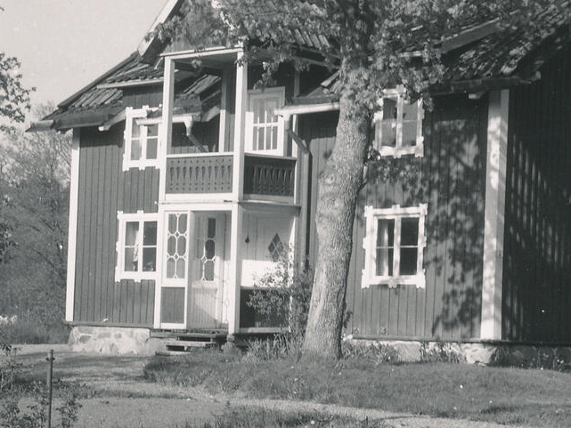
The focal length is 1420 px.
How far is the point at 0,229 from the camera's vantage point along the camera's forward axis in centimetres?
1782

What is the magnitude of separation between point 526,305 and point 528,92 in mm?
4057

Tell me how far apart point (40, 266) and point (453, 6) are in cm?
3782

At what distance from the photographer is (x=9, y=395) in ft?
47.5

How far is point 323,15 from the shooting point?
22933 millimetres

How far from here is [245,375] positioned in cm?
2195

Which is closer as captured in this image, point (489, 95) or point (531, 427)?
point (531, 427)

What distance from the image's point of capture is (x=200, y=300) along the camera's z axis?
30506mm

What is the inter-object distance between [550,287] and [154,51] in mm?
9567

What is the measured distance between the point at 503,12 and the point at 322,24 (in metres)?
2.97

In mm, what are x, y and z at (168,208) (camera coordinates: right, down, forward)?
(-2447, -115, 30000)

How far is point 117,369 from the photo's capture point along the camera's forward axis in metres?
26.2

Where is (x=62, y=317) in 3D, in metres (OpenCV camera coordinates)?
(-8.36, 3.87, 53.99)

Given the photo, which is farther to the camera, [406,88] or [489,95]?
[489,95]

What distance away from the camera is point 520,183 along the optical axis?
26740 millimetres

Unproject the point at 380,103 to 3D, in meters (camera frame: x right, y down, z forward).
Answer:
(1.52, -1.76, 22.60)

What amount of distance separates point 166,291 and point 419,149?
21.8 feet

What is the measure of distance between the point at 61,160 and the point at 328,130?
109 ft

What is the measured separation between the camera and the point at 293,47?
27.2 m

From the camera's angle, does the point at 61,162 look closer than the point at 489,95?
No

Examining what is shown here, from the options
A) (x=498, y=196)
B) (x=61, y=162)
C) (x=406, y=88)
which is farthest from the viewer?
(x=61, y=162)

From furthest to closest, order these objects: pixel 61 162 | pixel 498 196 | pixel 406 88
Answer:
pixel 61 162
pixel 498 196
pixel 406 88

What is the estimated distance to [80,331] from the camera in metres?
33.7
